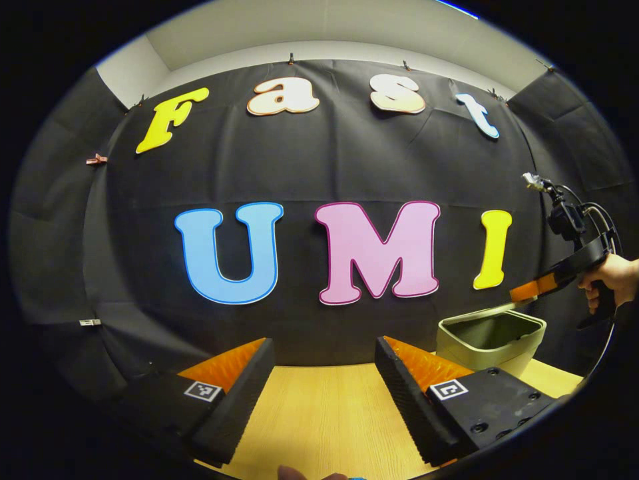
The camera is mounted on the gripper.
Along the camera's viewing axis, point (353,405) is 392 mm out.
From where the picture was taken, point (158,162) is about 540 mm away.
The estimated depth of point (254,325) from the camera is 554 mm.
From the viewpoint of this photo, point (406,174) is 545 mm away.
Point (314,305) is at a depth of 549 mm.
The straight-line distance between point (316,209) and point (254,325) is 411 mm.
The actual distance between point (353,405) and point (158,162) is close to 1047 mm.
